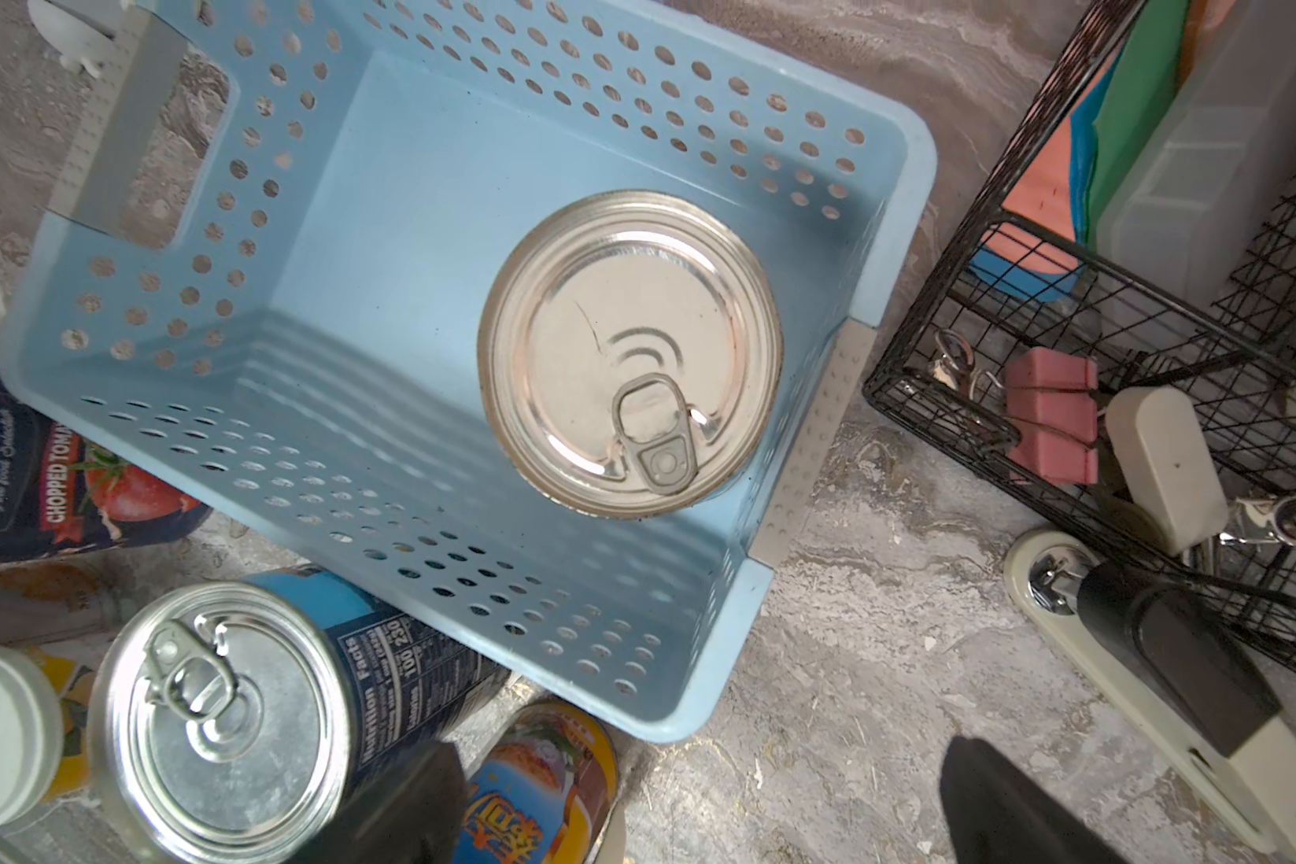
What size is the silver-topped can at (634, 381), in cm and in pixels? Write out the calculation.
Physical size ≈ 8.7 cm
Edge pixels: (605, 194), (656, 514)
Apparent size = √((656 - 605)² + (514 - 194)²) = 324 px
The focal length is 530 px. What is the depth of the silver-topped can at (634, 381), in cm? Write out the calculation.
Depth = focal length · physical size / apparent size = 530 · 8.7 / 324 = 14.2 cm
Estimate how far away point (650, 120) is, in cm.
23.5
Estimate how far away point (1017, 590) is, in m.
0.237
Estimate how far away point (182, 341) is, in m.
0.244
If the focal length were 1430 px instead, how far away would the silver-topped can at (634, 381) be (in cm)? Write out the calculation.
Depth = focal length · physical size / apparent size = 1430 · 8.7 / 324 = 38.4 cm
